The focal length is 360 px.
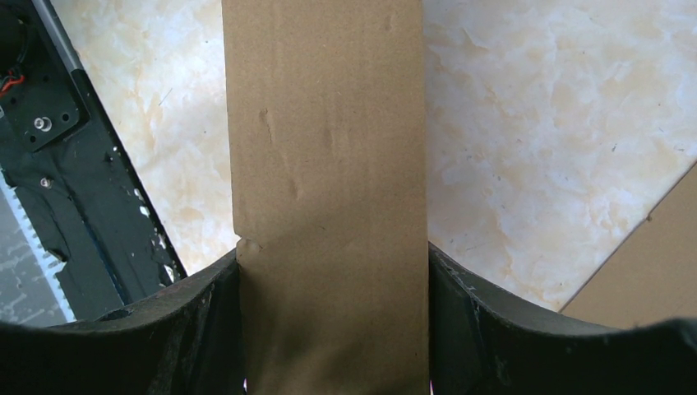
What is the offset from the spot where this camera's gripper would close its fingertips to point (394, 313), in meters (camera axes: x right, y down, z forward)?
(0.018, 0.015, -0.040)

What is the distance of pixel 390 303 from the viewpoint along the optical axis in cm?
10.9

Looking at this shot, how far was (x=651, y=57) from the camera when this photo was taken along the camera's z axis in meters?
0.26

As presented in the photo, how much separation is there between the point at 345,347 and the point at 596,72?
0.28 meters

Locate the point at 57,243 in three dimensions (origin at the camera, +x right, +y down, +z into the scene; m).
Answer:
(-0.276, 0.042, 0.332)

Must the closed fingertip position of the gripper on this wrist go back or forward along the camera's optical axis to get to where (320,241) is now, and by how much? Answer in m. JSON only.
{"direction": "back", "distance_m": 0.039}

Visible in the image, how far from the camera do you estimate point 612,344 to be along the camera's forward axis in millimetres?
42

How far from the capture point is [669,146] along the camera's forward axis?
25.7cm

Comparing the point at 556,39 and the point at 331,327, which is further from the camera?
the point at 556,39

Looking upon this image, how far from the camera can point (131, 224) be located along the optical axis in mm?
325

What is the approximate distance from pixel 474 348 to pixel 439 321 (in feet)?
0.09

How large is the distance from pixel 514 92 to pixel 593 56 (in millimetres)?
60

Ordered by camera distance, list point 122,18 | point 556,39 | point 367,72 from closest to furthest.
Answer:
point 367,72
point 556,39
point 122,18

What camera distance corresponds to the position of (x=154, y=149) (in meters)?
0.32

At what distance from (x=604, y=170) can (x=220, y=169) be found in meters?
0.31

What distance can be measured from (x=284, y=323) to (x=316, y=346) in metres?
0.01

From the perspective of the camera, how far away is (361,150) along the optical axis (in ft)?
0.35

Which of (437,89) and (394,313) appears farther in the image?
(437,89)

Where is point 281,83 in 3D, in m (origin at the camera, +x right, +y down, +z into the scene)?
(-0.020, -0.035, 0.107)

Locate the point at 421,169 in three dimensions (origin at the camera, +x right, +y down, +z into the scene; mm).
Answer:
(22, -9, 107)

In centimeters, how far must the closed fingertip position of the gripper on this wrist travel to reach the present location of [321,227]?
4.2

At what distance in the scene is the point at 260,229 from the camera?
0.11m

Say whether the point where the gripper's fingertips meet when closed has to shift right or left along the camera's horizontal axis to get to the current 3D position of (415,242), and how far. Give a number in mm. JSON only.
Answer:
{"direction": "right", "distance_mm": 24}

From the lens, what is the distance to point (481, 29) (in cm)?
27.1

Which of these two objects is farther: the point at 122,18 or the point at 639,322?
the point at 122,18

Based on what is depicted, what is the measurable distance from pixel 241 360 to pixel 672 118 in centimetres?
32.5

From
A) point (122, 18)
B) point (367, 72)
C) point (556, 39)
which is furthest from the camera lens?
point (122, 18)
